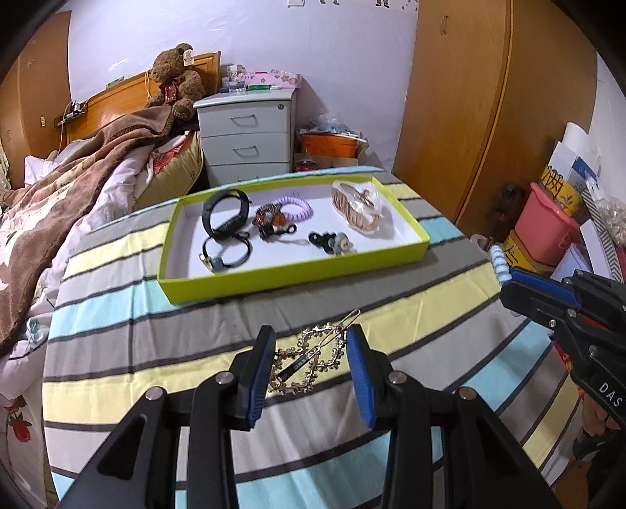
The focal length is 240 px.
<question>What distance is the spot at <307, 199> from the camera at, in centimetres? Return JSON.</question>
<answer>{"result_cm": 33.0}</answer>
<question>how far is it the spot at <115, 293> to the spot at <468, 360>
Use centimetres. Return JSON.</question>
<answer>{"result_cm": 37.1}</answer>
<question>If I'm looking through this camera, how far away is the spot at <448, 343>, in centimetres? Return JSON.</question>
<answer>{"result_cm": 19.0}</answer>
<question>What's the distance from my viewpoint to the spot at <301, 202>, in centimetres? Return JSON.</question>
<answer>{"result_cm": 31.3}</answer>
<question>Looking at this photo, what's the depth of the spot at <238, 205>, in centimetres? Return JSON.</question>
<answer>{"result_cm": 30.6}</answer>
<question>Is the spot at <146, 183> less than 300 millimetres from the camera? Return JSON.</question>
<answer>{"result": false}</answer>
